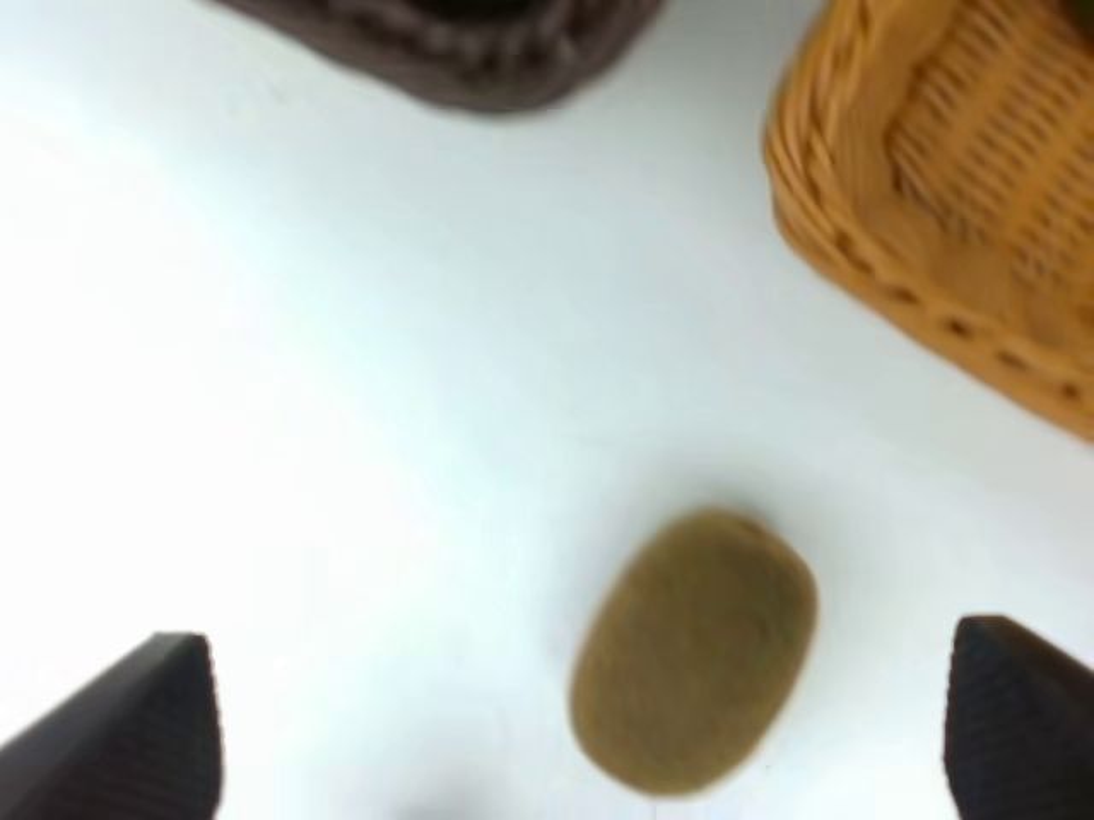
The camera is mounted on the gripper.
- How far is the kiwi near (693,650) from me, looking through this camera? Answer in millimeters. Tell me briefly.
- The kiwi near (693,650) sits 278 mm from the camera.
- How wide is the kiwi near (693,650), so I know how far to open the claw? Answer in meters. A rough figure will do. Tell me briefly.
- The estimated width of the kiwi near (693,650) is 0.06 m.
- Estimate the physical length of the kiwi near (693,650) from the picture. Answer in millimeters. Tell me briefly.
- A ruler laid along the kiwi near (693,650) would read about 81 mm.
